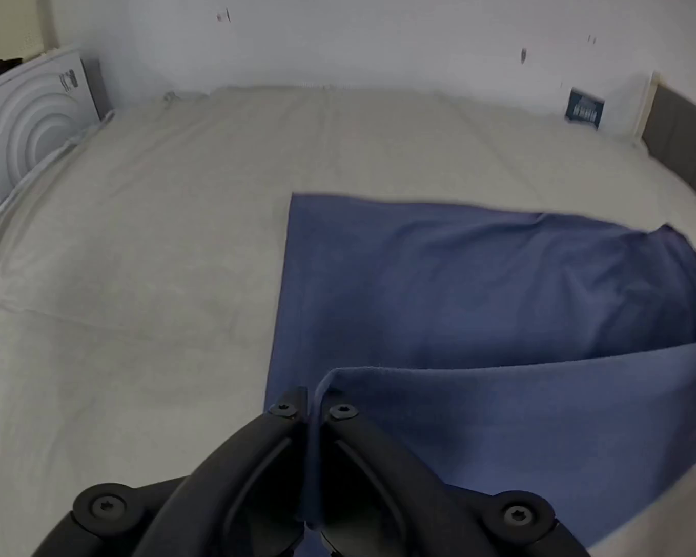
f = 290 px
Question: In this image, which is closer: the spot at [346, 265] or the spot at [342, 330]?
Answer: spot at [342, 330]

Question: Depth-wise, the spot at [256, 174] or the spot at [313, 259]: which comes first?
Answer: spot at [313, 259]

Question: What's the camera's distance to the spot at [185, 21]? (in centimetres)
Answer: 62.0

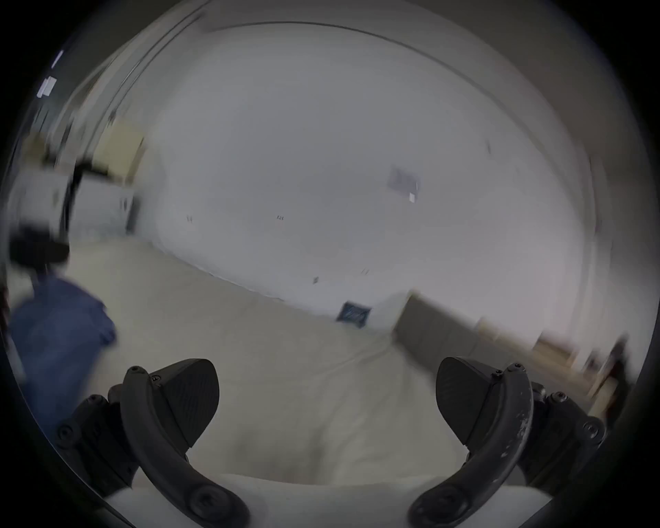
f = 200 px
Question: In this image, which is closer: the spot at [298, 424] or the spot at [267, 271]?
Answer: spot at [298, 424]

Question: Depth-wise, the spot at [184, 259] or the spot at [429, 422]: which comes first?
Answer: spot at [429, 422]

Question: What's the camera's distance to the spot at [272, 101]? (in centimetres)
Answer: 105.0

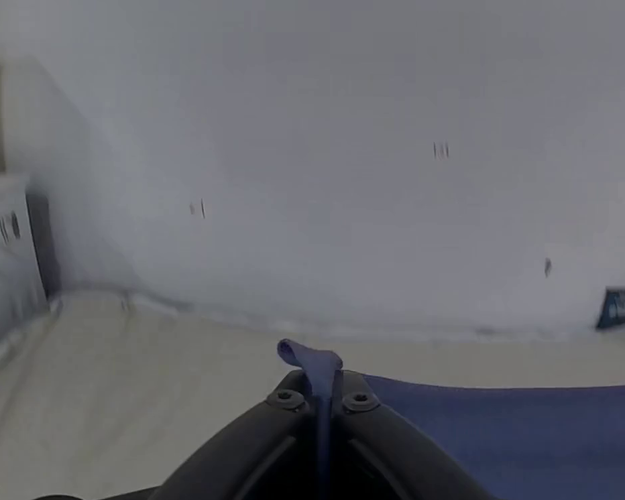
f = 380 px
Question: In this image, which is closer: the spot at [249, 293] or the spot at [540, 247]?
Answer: spot at [540, 247]

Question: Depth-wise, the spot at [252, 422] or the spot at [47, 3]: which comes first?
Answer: spot at [252, 422]

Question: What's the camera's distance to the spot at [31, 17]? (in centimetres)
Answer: 93.4

